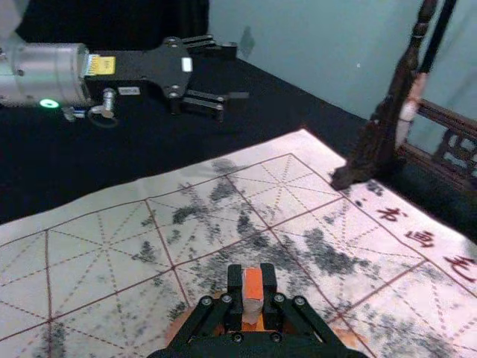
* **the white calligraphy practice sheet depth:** 25 cm
